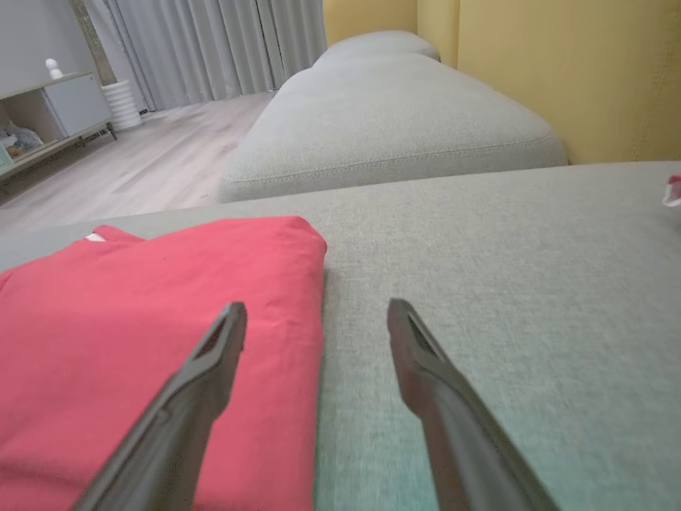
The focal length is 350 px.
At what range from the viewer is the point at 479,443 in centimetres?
6.2

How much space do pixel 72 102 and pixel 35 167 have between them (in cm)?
57.1

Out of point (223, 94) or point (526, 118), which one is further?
point (223, 94)

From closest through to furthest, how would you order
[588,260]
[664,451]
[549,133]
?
[664,451] < [588,260] < [549,133]

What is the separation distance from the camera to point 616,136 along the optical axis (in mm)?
479

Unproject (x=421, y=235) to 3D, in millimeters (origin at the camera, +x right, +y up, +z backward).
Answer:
(56, 13, -250)

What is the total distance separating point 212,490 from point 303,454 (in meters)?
0.033

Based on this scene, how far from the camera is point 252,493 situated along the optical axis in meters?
0.106

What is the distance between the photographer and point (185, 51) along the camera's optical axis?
10.668ft

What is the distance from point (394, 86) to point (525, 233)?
63.4 cm

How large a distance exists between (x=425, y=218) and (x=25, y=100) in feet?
9.519

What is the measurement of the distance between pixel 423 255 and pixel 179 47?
388.9 cm

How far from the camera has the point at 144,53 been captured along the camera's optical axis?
3271 mm

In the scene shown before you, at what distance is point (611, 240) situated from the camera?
0.736ft

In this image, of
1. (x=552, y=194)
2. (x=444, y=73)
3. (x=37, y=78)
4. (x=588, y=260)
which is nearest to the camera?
(x=588, y=260)

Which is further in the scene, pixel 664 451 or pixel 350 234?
pixel 350 234

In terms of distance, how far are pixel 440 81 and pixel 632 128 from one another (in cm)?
40.8

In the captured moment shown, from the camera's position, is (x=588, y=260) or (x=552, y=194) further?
(x=552, y=194)

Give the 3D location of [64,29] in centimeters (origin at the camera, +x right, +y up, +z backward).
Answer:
(-213.5, 176.6, -259.6)

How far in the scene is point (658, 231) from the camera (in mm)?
229

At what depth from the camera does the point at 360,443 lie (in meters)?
0.133

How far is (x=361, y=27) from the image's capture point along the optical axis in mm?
2396

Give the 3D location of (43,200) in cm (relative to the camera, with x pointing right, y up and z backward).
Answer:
(-153.8, 29.2, -169.2)
